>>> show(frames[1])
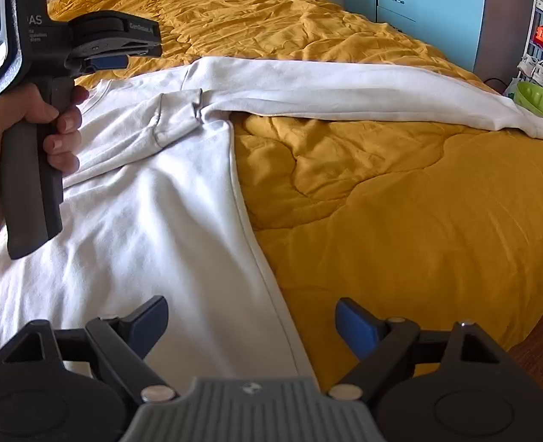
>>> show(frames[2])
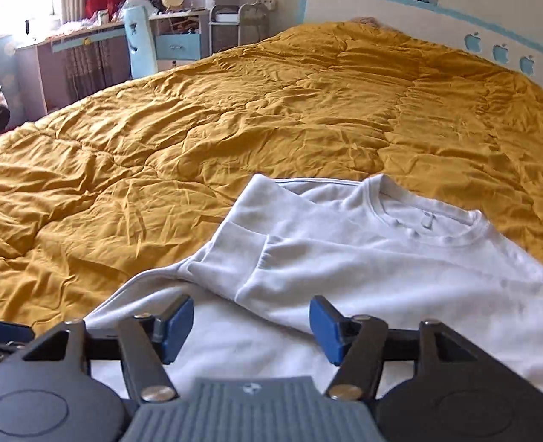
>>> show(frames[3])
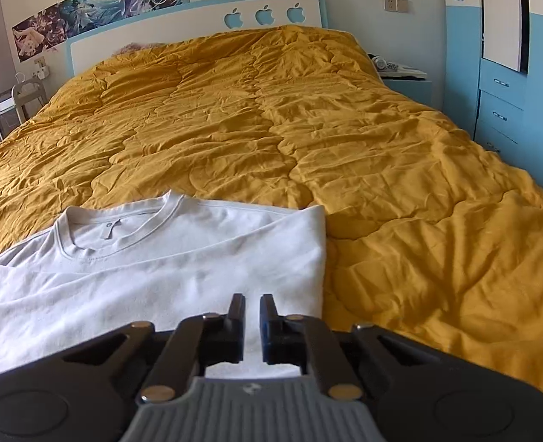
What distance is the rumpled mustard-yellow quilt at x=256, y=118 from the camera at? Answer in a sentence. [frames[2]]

The depth of the rumpled mustard-yellow quilt at x=256, y=118 is 0.631 m.

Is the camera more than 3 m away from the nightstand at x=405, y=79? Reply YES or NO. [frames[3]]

NO

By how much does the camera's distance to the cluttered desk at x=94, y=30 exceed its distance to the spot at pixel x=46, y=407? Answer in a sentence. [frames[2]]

The depth of the cluttered desk at x=94, y=30 minus the depth of the spot at pixel x=46, y=407 comes out to 1.586 m.

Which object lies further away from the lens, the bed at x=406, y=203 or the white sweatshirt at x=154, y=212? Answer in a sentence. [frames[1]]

Seen from the camera, of the bed at x=406, y=203 and the white sweatshirt at x=154, y=212 the further one is the white sweatshirt.

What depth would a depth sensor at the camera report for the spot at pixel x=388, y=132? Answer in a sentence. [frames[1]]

Measured from the camera, the spot at pixel x=388, y=132 is 0.281 m away.

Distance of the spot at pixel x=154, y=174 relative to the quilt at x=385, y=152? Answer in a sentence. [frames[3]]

The direct distance between the quilt at x=385, y=152 and the spot at pixel x=154, y=174 works out to 0.374 m.

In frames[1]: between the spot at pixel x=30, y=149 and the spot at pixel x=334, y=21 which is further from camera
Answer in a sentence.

Of the two, the spot at pixel x=30, y=149 and the spot at pixel x=334, y=21, the farther is the spot at pixel x=334, y=21.

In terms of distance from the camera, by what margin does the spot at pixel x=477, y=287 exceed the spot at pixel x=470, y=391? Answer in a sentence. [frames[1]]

The depth gap between the spot at pixel x=470, y=391 and the farther spot at pixel x=477, y=287 is 0.116 m.

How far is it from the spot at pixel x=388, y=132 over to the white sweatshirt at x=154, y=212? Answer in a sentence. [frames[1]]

The distance from the spot at pixel x=388, y=132 to the white sweatshirt at x=154, y=212 is 0.221 m.

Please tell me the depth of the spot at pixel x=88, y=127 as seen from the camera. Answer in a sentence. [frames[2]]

The spot at pixel x=88, y=127 appears at a camera distance of 0.586 m.

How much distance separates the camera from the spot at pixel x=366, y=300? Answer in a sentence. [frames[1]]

The camera sees the spot at pixel x=366, y=300 at a depth of 0.167 m.

